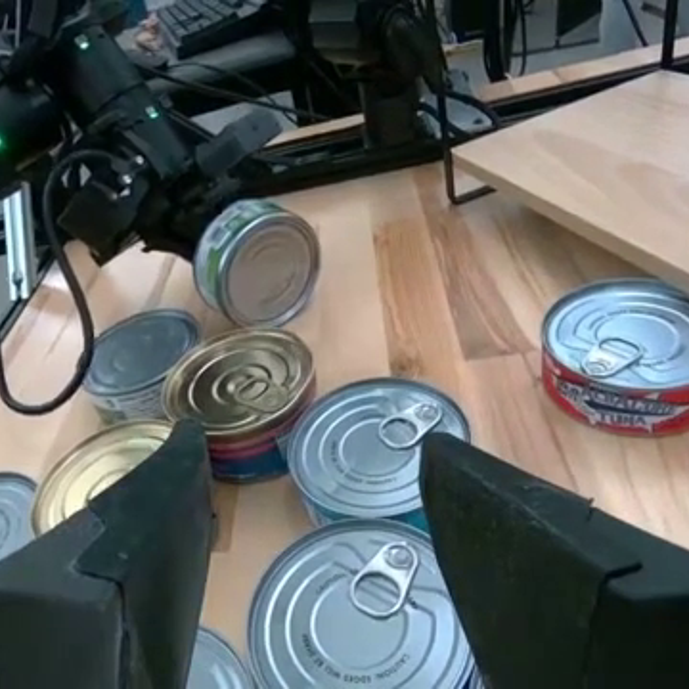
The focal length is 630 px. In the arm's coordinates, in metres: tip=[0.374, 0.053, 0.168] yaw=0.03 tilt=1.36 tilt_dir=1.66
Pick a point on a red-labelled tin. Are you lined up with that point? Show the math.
Red-labelled tin: at (638, 355)
Going straight down, the gripper lands: below the image
Error right in the image ≈ 0.140 m
Error up in the image ≈ 0.163 m
Image right, in the arm's axes = (cos(yaw), sin(yaw)) = (cos(0.03), sin(0.03)) = (1.000, 0.030)
Image up, in the arm's axes = (-sin(yaw), cos(yaw)) = (-0.030, 1.000)
Move = error right · image right + error up · image up = 0.140 · (1.000, 0.030) + 0.163 · (-0.030, 1.000) = (0.135, 0.167) m
Target = tip + move = (0.374, 0.053) + (0.135, 0.167) = (0.509, 0.220) m
Length of the move = √(0.135² + 0.167²) = 0.215 m
Lined up (within 0.02 m)? 0.215 ≥ 0.02, so no
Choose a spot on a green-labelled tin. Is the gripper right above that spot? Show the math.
Green-labelled tin: at (257, 259)
Going straight down, the gripper lands: below the image
Error right in the image ≈ -0.036 m
Error up in the image ≈ 0.270 m
Image right, in the arm's axes = (cos(yaw), sin(yaw)) = (cos(0.03), sin(0.03)) = (1.000, 0.030)
Image up, in the arm's axes = (-sin(yaw), cos(yaw)) = (-0.030, 1.000)
Move = error right · image right + error up · image up = -0.036 · (1.000, 0.030) + 0.270 · (-0.030, 1.000) = (-0.044, 0.269) m
Target = tip + move = (0.374, 0.053) + (-0.044, 0.269) = (0.330, 0.322) m
Length of the move = √((-0.044)² + 0.269²) = 0.273 m
Lined up (within 0.02 m)? 0.273 ≥ 0.02, so no
